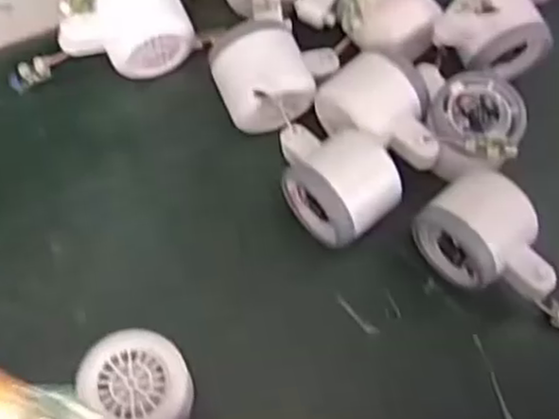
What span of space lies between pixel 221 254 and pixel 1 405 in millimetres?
261

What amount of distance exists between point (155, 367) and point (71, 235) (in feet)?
0.400

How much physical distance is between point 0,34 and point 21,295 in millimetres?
187

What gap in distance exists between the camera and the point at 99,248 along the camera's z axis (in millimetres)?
465

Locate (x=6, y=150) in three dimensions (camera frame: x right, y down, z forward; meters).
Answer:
(-0.181, -0.039, 0.483)

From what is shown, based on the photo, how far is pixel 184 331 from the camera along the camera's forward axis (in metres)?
0.460

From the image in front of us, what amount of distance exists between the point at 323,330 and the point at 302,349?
1.8 centimetres

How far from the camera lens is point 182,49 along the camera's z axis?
0.489 meters

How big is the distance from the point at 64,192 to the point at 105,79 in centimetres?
8.4

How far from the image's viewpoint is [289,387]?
17.91 inches

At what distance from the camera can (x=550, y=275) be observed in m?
0.427

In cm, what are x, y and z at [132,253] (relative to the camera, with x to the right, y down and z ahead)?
(-9.3, 2.8, 46.5)

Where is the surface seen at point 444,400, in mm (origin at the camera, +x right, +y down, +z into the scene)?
(100, 116, 448)

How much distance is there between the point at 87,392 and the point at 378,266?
0.633 feet

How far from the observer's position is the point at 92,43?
47.2cm

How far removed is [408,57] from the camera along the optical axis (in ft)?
1.560

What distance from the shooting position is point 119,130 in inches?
19.62

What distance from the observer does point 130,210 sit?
47.4 cm
